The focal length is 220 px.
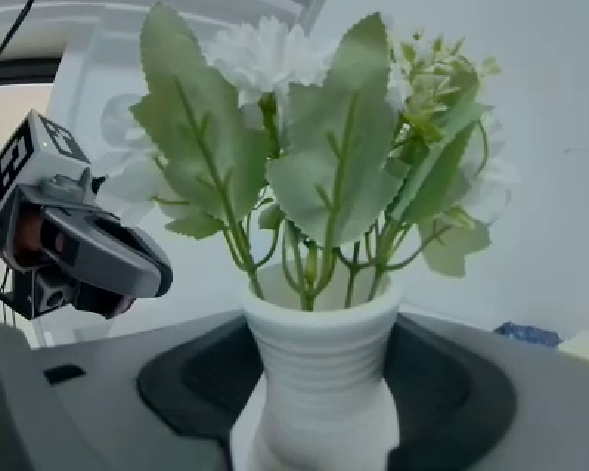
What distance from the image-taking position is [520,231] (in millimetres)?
258

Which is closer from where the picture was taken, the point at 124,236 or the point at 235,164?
the point at 235,164

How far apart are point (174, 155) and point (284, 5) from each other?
1.306 meters

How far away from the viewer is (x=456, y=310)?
374mm

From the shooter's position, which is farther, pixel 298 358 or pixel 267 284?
pixel 267 284

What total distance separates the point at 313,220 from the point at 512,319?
44.6 centimetres

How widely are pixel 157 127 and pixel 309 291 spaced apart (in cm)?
7.7

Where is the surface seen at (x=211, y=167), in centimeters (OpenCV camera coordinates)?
(-2.6, -2.1, 6.7)

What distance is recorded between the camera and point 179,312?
1.508 feet

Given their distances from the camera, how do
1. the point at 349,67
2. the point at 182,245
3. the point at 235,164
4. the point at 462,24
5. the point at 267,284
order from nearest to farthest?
the point at 349,67 → the point at 235,164 → the point at 267,284 → the point at 462,24 → the point at 182,245

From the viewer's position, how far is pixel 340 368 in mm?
76

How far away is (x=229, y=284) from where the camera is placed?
501 mm

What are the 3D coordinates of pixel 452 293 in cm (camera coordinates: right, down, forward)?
(31.3, 12.4, 38.2)

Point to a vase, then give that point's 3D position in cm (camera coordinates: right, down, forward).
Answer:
(319,380), at (0.8, 5.6, 7.9)

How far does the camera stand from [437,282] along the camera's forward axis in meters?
0.411

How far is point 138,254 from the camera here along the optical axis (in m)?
0.139

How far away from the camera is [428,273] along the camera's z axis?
43.1 cm
